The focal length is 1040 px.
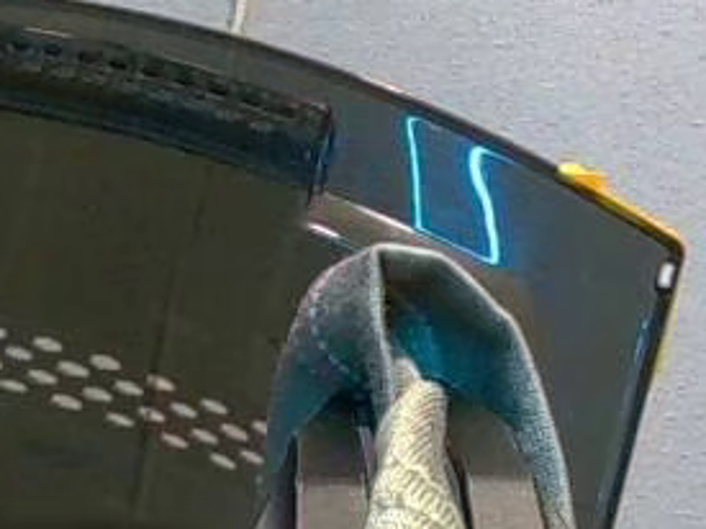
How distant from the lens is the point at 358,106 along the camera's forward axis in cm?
43.0

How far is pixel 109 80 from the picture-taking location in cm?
43.0

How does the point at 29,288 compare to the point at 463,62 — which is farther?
the point at 463,62

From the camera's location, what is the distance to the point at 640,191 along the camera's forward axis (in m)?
0.612

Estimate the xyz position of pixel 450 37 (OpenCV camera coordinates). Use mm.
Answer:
(57, -136, 632)

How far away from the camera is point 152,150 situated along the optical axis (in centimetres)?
42.7

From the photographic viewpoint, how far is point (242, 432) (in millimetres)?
419

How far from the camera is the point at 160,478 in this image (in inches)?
16.44

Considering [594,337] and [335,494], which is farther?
[594,337]

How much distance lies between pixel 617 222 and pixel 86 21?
23.6 centimetres

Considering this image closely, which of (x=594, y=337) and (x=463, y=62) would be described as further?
(x=463, y=62)

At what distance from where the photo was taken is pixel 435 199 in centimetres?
42.6

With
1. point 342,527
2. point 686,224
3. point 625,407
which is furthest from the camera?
point 686,224

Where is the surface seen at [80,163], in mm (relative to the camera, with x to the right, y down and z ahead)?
(-115, -43, 429)

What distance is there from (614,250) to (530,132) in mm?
212

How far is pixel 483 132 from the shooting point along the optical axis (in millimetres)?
430

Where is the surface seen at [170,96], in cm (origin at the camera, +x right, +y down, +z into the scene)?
(-7.6, -7.0, 42.8)

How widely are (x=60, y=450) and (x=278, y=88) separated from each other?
17.5cm

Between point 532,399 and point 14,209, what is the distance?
0.362 meters

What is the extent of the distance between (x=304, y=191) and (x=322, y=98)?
39mm

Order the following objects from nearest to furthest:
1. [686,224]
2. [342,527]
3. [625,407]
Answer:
[342,527]
[625,407]
[686,224]

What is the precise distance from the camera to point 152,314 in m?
0.422

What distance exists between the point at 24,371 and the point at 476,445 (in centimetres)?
36.5
